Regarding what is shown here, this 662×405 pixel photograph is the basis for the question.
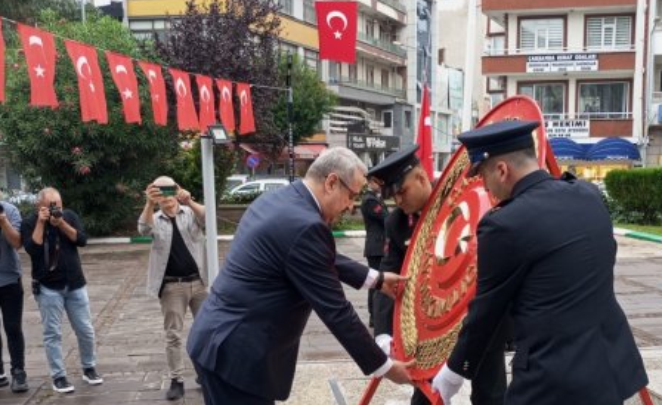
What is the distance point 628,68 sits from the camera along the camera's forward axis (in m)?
30.5

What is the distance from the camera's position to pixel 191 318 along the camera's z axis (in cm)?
834

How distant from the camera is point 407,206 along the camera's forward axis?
3.73m

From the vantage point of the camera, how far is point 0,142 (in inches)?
660

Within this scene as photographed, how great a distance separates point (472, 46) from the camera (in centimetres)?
1140

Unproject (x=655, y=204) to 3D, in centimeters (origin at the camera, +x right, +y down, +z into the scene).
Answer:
(870, 6, 1790)

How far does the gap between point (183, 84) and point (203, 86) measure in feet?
2.42

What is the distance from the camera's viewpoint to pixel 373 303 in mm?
4784

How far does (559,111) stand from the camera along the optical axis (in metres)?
32.2

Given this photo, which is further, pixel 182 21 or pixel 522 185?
pixel 182 21

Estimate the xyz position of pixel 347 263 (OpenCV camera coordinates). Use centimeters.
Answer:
(9, 31, 342)

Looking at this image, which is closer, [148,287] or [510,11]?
[148,287]

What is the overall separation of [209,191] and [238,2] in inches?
706

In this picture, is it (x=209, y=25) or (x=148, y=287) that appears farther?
(x=209, y=25)

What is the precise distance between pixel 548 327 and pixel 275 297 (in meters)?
1.04

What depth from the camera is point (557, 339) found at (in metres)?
2.28

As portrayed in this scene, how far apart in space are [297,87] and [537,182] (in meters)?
29.8

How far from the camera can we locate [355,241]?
17066 millimetres

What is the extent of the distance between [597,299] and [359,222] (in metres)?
18.8

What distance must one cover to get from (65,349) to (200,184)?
41.1 feet

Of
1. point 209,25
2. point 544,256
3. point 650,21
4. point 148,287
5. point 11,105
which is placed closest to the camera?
point 544,256

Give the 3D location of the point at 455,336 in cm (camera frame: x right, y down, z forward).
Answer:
(53, 57, 284)

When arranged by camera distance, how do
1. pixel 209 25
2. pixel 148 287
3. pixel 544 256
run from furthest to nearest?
pixel 209 25
pixel 148 287
pixel 544 256
